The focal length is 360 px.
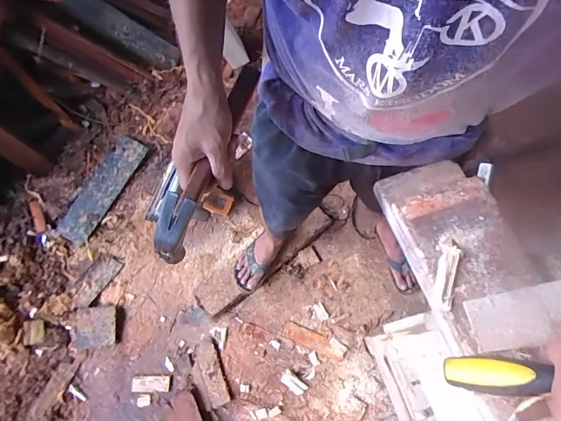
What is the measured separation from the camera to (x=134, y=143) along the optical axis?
1.286 metres

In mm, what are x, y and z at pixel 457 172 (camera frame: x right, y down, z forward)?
(239, -52, 480)

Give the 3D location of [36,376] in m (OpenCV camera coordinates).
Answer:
(-0.764, 0.521, 1.116)

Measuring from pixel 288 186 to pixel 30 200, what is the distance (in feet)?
3.498

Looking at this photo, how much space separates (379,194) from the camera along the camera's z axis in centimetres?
49.4

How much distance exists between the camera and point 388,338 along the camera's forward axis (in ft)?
2.529

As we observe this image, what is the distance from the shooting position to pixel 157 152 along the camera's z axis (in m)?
1.298

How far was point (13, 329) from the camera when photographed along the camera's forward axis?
109.3cm

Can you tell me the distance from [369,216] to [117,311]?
92.2 centimetres

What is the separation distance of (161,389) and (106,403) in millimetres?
182

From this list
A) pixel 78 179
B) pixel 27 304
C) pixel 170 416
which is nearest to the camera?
pixel 170 416

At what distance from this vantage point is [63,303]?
1191 millimetres

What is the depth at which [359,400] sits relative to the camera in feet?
3.510

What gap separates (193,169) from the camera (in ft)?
1.378

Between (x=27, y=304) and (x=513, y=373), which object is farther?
(x=27, y=304)

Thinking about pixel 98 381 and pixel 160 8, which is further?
pixel 160 8

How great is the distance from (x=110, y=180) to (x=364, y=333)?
100.7 cm

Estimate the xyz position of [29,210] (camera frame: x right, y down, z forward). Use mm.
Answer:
(-846, 1, 1201)

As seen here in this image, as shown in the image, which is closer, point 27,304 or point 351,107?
point 351,107

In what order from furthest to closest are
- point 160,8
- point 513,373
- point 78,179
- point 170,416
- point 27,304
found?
point 160,8, point 78,179, point 27,304, point 170,416, point 513,373

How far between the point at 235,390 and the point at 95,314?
0.518 m

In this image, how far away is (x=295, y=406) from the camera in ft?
3.539

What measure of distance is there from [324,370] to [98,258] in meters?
0.846
